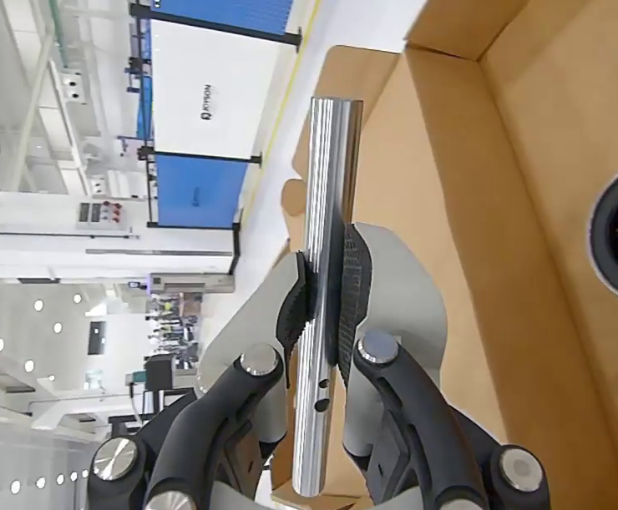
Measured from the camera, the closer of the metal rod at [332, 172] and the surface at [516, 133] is the metal rod at [332, 172].
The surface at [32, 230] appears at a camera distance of 13 ft.
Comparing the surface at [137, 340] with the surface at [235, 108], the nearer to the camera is the surface at [235, 108].
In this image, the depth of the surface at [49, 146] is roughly 18 ft.
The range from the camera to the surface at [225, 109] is 11 ft.
